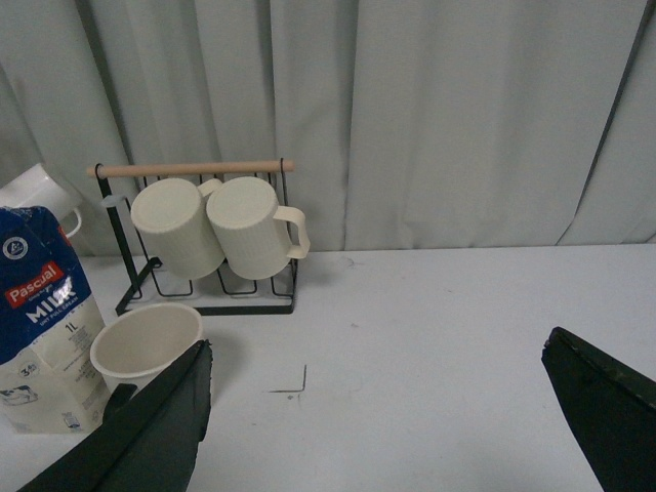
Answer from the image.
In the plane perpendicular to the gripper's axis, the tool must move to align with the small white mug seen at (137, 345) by 0.196 metres left and 0.210 metres down.
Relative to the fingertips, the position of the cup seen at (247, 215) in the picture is higher.
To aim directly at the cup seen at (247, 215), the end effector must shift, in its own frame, down.
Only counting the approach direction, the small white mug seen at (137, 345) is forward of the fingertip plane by 0.222 metres.
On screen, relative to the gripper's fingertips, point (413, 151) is higher.
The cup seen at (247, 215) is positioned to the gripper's left.
